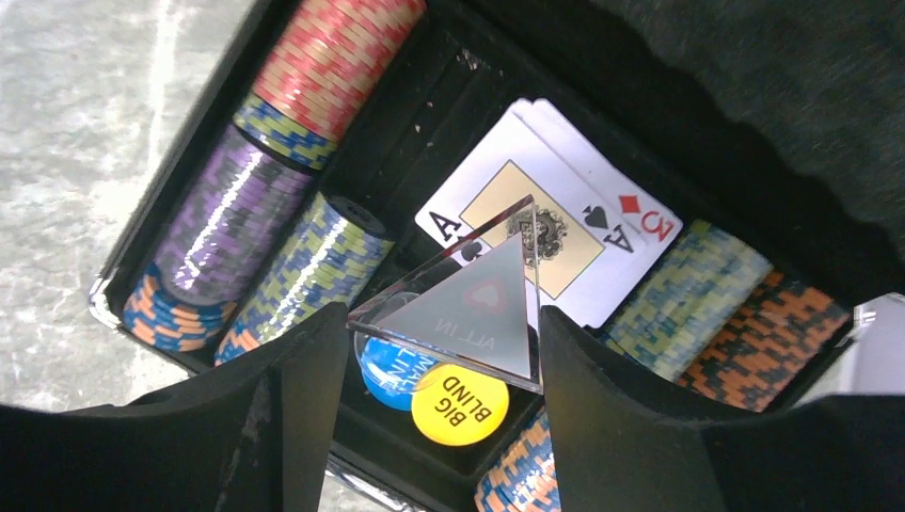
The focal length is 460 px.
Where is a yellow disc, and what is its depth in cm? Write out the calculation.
Location: (460, 405)
Opposite edges: (414, 393), (500, 422)
Apparent size = sqrt((500 - 414)^2 + (422 - 393)^2) = 91 px
Real size: about 4.8 cm
Depth = focal length * real size / apparent size = 460 * 4.8 / 91 = 24.3 cm
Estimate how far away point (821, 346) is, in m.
0.211
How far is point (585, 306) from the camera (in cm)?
21.6
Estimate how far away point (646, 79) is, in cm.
18.0
